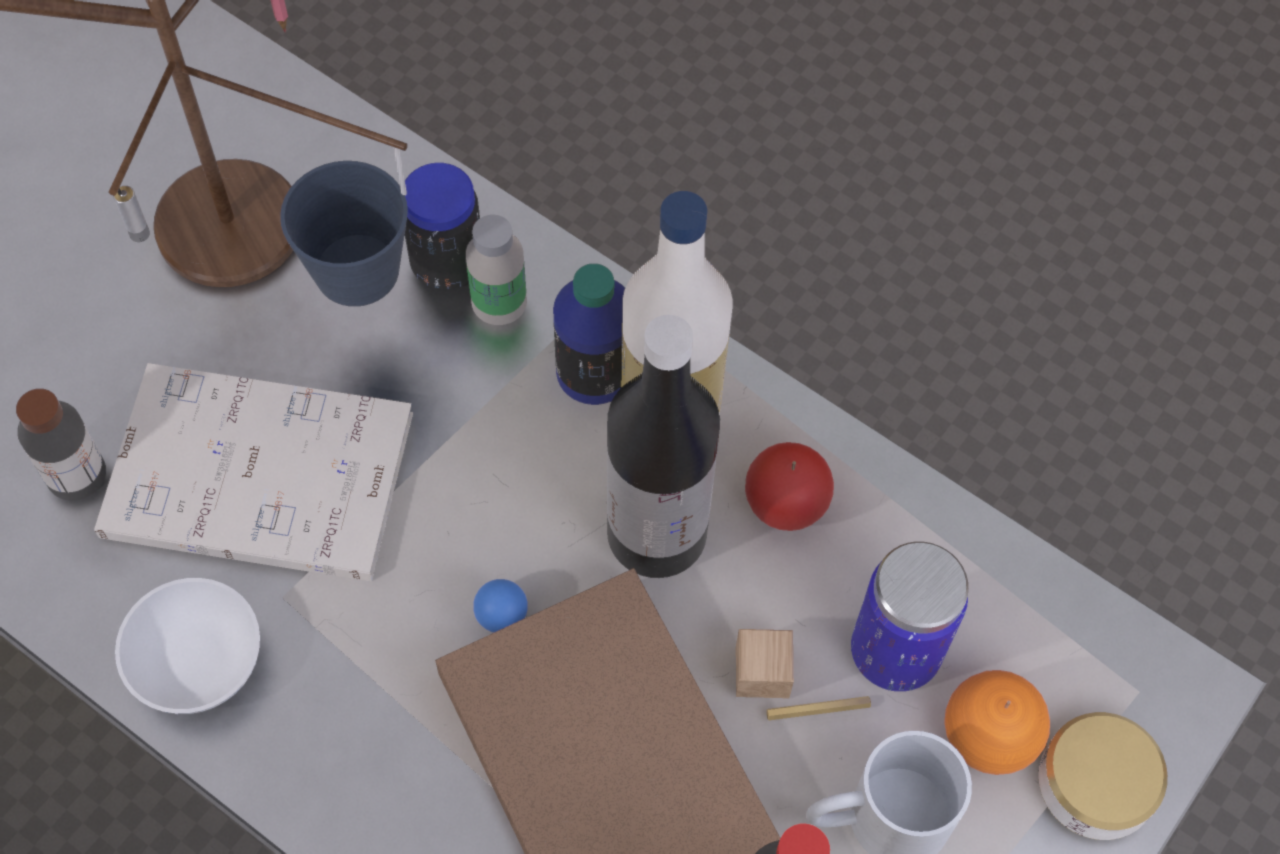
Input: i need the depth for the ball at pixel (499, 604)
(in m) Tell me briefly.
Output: 1.36 metres or so.
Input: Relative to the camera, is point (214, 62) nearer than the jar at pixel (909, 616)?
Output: no
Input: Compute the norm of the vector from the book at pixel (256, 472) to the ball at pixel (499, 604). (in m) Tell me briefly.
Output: Around 0.22 metres, point to point.
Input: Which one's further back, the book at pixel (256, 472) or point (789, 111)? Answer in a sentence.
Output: Point (789, 111) lies farther out.
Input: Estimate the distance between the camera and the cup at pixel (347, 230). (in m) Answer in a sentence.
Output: The camera is 1.43 metres from the cup at pixel (347, 230).
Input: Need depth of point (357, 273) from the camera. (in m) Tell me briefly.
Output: Roughly 1.35 metres.
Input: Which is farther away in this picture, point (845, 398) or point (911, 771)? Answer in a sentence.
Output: Point (845, 398) sits farther back.
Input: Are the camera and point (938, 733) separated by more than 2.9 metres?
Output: no
